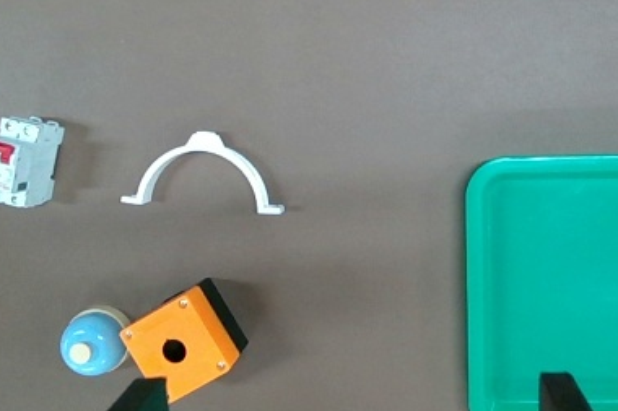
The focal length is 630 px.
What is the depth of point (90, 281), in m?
0.612
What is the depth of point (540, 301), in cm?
59.2
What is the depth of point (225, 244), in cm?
60.3
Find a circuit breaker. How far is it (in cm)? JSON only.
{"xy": [13, 169], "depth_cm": 54.2}
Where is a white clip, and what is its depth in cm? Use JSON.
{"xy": [202, 142], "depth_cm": 58.3}
